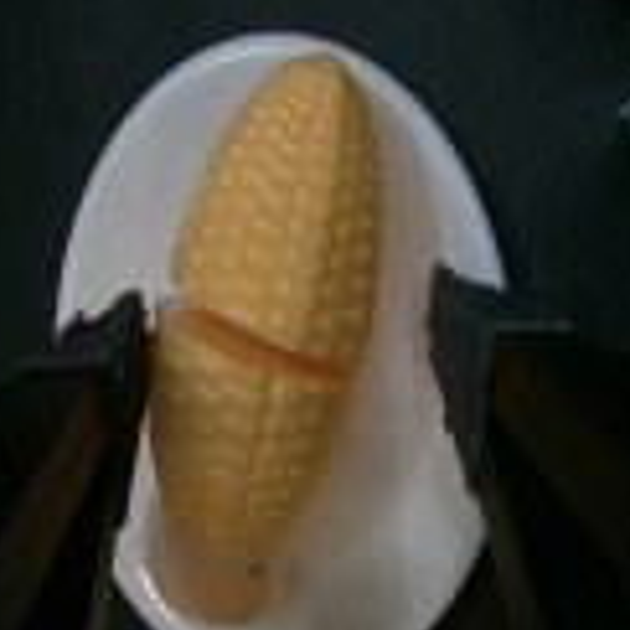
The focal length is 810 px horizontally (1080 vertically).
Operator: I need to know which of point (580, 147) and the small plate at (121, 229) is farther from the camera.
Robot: The small plate at (121, 229)
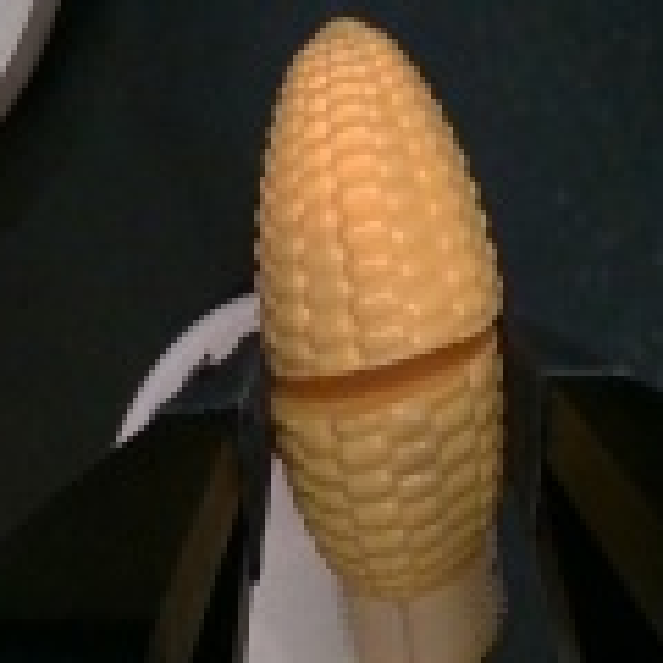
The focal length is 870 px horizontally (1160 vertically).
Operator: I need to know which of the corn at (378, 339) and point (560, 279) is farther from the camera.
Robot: Point (560, 279)
